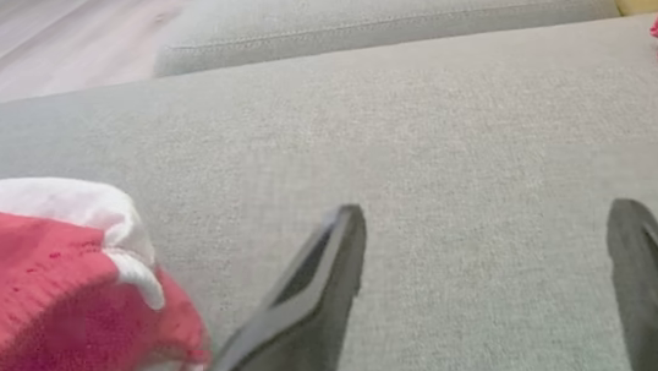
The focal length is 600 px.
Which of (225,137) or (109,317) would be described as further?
(225,137)

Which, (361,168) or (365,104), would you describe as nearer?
(361,168)

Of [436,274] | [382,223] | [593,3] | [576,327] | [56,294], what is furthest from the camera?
[593,3]

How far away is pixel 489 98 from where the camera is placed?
350 millimetres

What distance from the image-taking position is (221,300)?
0.842 ft

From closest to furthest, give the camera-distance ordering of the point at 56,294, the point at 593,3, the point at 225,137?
the point at 56,294
the point at 225,137
the point at 593,3

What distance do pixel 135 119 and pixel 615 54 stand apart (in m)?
0.320

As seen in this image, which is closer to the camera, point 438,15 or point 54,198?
point 54,198

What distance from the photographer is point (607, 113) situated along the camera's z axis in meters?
0.309

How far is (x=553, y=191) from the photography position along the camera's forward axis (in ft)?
0.865

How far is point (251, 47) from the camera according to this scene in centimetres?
72.0

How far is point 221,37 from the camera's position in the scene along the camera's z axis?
73.4cm

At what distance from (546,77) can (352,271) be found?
0.302 metres

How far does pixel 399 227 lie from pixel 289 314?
0.612 feet

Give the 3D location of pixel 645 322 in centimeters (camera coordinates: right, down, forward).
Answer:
(4.3, 1.9, 7.7)

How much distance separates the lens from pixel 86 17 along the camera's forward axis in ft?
7.812

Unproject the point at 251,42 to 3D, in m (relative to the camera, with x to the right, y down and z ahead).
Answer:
(-0.085, -0.162, 0.721)

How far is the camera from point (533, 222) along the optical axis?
0.250m

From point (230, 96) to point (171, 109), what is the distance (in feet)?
0.125

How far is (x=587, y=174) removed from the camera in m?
0.267

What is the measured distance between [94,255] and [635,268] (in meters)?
0.150

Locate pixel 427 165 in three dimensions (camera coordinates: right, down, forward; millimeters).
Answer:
(49, -10, 301)

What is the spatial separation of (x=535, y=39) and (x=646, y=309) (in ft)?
1.262
